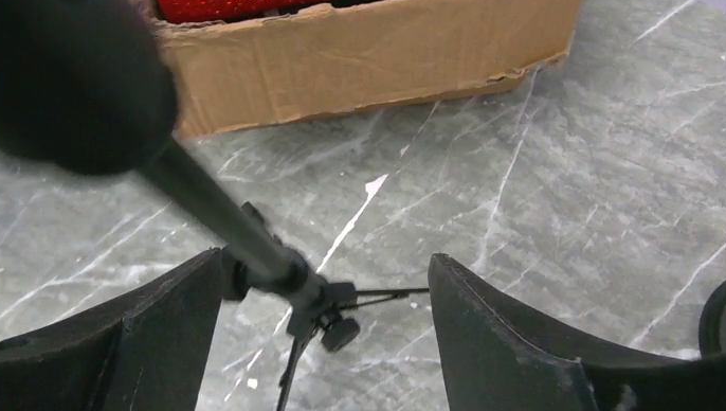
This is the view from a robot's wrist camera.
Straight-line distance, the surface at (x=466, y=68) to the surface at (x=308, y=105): 10 cm.
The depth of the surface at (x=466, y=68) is 27 cm.
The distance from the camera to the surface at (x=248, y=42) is 24 cm.
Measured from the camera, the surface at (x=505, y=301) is 10 cm away.
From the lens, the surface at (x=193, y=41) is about 24 cm away.
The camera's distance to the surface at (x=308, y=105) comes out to 28 cm.
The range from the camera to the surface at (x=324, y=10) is 23 cm.
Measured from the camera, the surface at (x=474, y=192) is 34 cm away.
